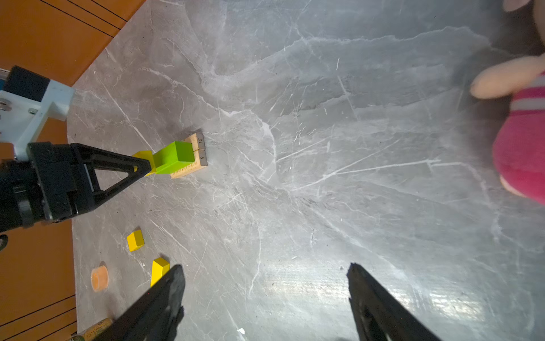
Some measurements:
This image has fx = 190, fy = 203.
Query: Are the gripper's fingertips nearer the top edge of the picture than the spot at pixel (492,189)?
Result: no
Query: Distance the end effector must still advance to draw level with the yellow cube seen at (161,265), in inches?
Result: approx. 6.5 inches
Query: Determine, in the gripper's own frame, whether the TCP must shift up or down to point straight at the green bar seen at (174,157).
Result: down
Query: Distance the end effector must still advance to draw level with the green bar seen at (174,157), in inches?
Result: approx. 7.4 inches
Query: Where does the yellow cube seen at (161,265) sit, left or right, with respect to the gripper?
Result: left
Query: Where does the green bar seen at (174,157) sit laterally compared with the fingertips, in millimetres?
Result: left by 127 millimetres
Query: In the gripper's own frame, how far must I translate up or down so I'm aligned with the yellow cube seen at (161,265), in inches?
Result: down by 8.3 inches
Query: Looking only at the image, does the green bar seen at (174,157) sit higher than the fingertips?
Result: yes
